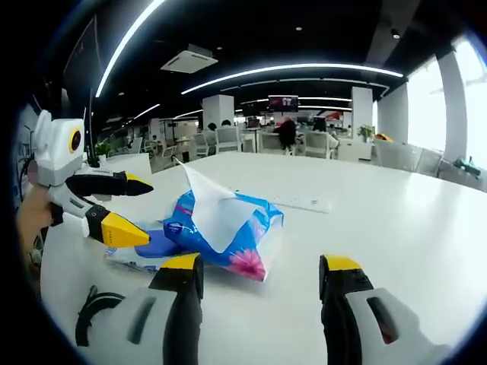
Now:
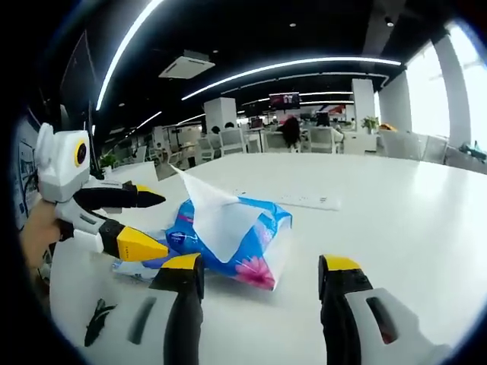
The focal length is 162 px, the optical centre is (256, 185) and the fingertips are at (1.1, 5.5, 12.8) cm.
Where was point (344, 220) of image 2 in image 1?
[334, 223]
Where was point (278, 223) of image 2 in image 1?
[271, 220]
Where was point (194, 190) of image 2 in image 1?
[195, 183]
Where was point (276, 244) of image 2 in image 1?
[268, 239]
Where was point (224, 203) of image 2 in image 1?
[222, 198]
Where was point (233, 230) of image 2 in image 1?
[230, 223]
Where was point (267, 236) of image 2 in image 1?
[260, 231]
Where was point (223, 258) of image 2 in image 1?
[218, 248]
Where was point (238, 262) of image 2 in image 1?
[232, 254]
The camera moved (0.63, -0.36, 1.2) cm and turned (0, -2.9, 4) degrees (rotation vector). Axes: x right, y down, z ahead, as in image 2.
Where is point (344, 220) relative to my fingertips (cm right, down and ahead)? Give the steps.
Same point in image 1: (334, 223)
Lens distortion: too large to triangulate
Depth by eye ≈ 25.8 cm
Right of the camera ≈ 15.9 cm
Down from the camera ≈ 6.5 cm
From the fingertips = (right, down, depth) - fingertips = (15.9, 6.5, 25.8) - (1.1, 5.5, 12.8) = (14.8, 1.0, 13.0) cm
Is that point where the fingertips would close? no
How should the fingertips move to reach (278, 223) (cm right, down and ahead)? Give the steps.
Same point in image 1: (271, 220)
Lens distortion: small
With the camera's turn undone = (271, 220) rotated by (0, 2.9, -4) degrees = (282, 219)
Parallax in x = 282 - 278 = 4 px, too small to triangulate
Depth by eye ≈ 17.0 cm
Right of the camera = (x - centre x) * depth / focal length = (278 - 256) * 17.0 / 162 = 2.3 cm
Down from the camera = (y - centre y) * depth / focal length = (223 - 185) * 17.0 / 162 = 4.0 cm
From the fingertips = (right, down, depth) - fingertips = (2.3, 4.0, 17.0) - (1.1, 5.5, 12.8) = (1.2, -1.5, 4.2) cm
Is that point where the fingertips would close? no
